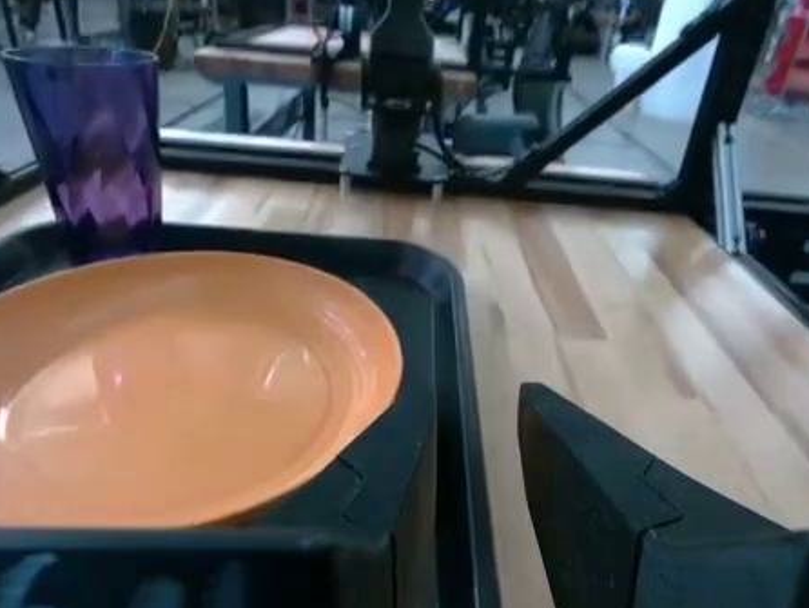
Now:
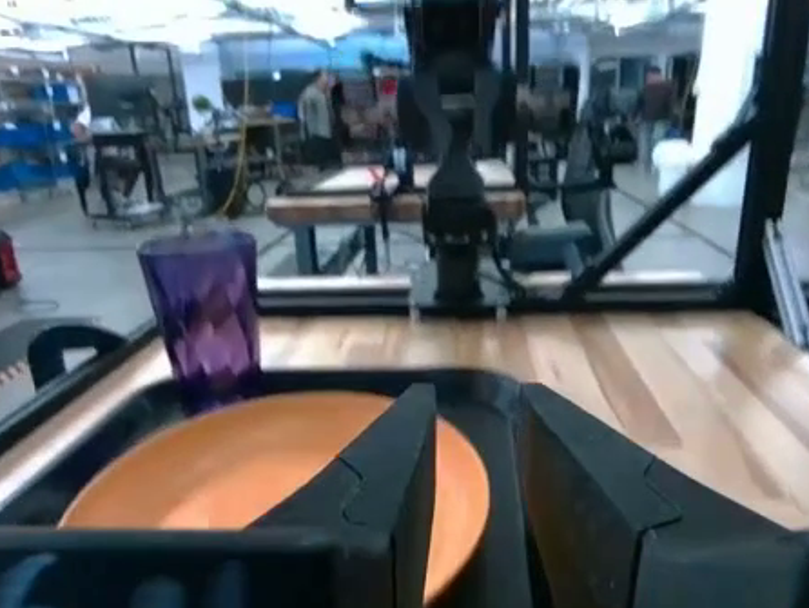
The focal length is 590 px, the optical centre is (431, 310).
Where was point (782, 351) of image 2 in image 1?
[713, 257]
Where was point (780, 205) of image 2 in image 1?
[736, 110]
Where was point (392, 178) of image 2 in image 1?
[337, 40]
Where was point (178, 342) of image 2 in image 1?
[62, 181]
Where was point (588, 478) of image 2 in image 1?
on the gripper
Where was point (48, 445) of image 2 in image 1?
out of view
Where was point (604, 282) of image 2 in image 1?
[546, 170]
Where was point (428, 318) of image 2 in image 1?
[359, 189]
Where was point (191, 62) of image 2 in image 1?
out of view
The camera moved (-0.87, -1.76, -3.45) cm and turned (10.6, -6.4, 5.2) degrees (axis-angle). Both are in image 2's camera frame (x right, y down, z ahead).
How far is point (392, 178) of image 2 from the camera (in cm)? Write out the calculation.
Match in image 1: (337, 40)
Lens distortion: small
Corrected for the turn = (337, 40) rotated by (-10.6, 6.4, -5.2) degrees = (390, 171)
Shift in y = 171 - 178 = -7 px, too small to triangulate
Estimated depth ~ 185.8 cm
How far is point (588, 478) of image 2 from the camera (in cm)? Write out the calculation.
Match in image 1: it moves with the camera, so can't triangulate
Estimated depth ~ 7.1 cm
